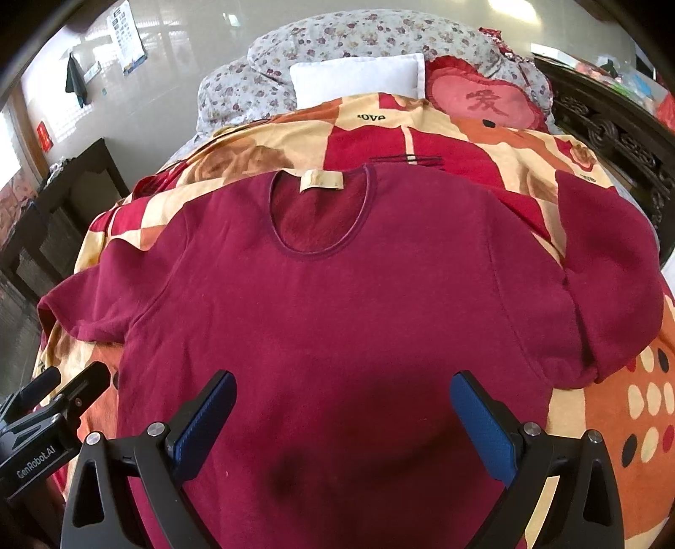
Judging by eye, the white pillow at x=359, y=80 is 546 millimeters from the camera.
Looking at the dark red long-sleeved shirt at x=346, y=304 and the red heart cushion at x=485, y=101, what sits nearer the lens is the dark red long-sleeved shirt.
Seen from the camera, of the surface at x=510, y=121 and the surface at x=310, y=520 the further one is the surface at x=510, y=121.
Along the optical axis, the surface at x=144, y=297 is offset behind the surface at x=250, y=511 by 102 millimeters.
The distance from the camera to the surface at x=410, y=183 minus the distance to the surface at x=361, y=378 comes out to 45 millimeters.
Measured in 3D, the distance from the dark red long-sleeved shirt at x=346, y=304 to the white pillow at x=359, y=80 is 721 millimeters.
The distance between the lens and the surface at x=480, y=370 is 152 millimeters.
The surface at x=361, y=378 lies at a distance from the red heart cushion at x=485, y=101 of about 825 millimeters.
